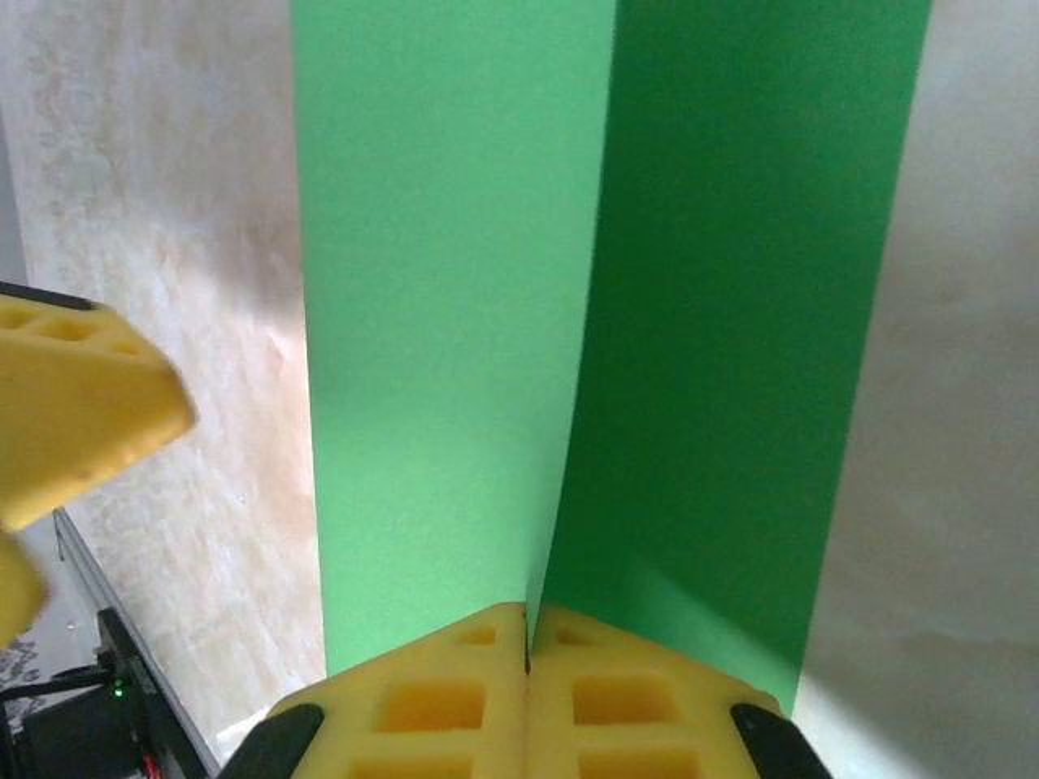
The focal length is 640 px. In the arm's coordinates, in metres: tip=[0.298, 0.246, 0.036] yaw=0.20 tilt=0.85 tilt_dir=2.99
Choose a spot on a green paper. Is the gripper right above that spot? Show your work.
Green paper: pixel (758, 112)
Going straight down, the gripper lands at: (592, 601)
Error right in the picture ≈ 0.021 m
Error up in the picture ≈ 0.072 m
Picture right, in the arm's axes = (cos(yaw), sin(yaw)) = (cos(0.20), sin(0.20)) = (0.980, 0.199)
Picture up, in the arm's axes = (-sin(yaw), cos(yaw)) = (-0.199, 0.980)
Move = error right * picture right + error up * picture up = 0.021 * (0.980, 0.199) + 0.072 * (-0.199, 0.980) = (0.006, 0.075) m
Goal = tip + move = (0.298, 0.246) + (0.006, 0.075) = (0.304, 0.321) m
Length of the move = sqrt(0.006^2 + 0.075^2) = 0.075 m
Lined up (within 0.02 m)? 0.075 >= 0.02, so no
